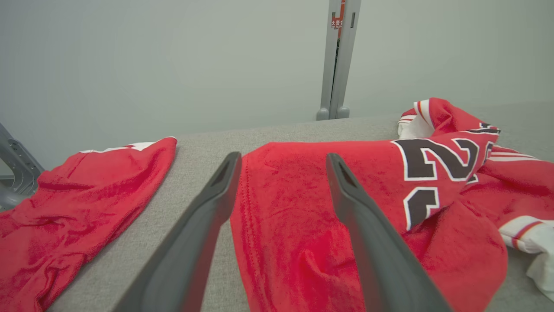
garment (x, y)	(303, 207)
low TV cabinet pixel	not found
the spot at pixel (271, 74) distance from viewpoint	58.9 cm
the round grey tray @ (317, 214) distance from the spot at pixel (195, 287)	no round grey tray in view
